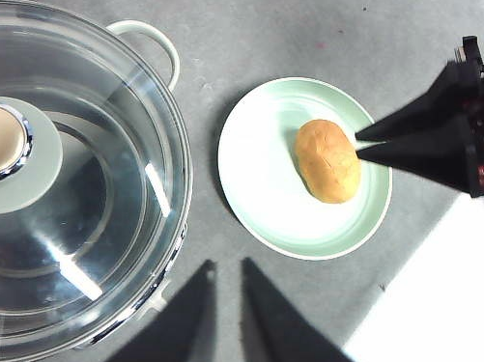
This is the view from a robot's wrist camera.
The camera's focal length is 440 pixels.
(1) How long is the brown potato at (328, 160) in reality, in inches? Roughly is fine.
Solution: About 4 in
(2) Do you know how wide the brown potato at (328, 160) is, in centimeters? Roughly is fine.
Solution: About 6 cm
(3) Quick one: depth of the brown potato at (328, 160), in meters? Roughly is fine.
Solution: About 0.45 m
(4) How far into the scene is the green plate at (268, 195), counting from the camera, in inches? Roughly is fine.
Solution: About 19 in
